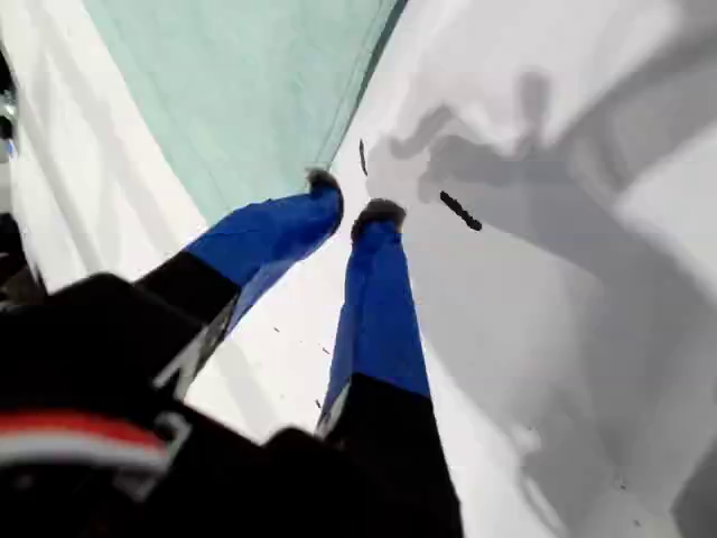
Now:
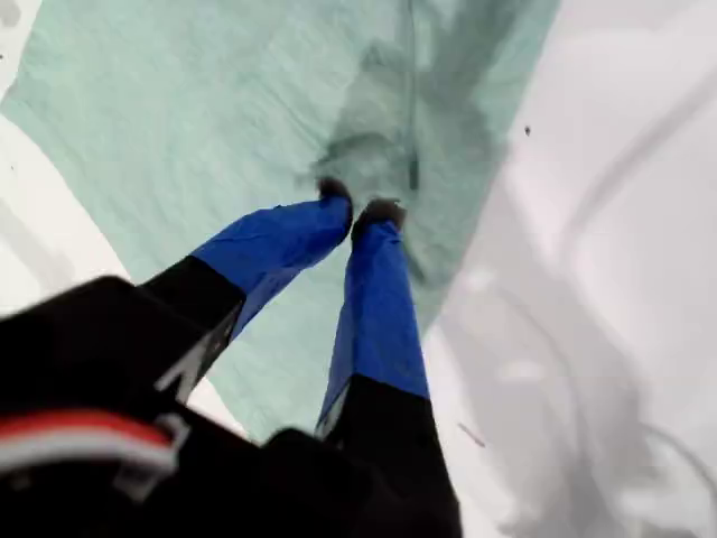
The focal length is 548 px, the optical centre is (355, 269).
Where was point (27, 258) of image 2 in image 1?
[45, 123]
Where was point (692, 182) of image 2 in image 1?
out of view
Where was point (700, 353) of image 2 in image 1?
out of view
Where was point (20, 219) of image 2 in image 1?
[34, 78]
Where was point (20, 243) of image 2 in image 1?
[40, 108]
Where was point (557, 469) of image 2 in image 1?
[552, 295]
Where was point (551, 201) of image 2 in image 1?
out of view
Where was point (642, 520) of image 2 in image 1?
out of view
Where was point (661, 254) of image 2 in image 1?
out of view
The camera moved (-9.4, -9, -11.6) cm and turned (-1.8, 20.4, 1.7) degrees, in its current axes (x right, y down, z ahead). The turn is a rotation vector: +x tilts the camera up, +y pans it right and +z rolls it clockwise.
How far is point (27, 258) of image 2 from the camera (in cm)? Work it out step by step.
Same point in image 1: (45, 123)
Lens distortion: small
With the camera's turn undone = (45, 123) rotated by (1.8, -20.4, -1.7) degrees = (-309, 65)
Disparity in x = -309 − 27 = -336 px
Pixels from centre = -309 − 355 = -664 px
Depth = (focal length × move right − pixels from centre × move ahead) / disparity = (548 × (-9.4) − (-664) × (-11.6)) / (-336) = (-5151.2 − 7702.4) / (-336) = -12853.6 / (-336) = 38.3 cm
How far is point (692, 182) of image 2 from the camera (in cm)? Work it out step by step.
Same point in image 1: out of view, so can't triangulate
Depth ≈ 18.8 cm
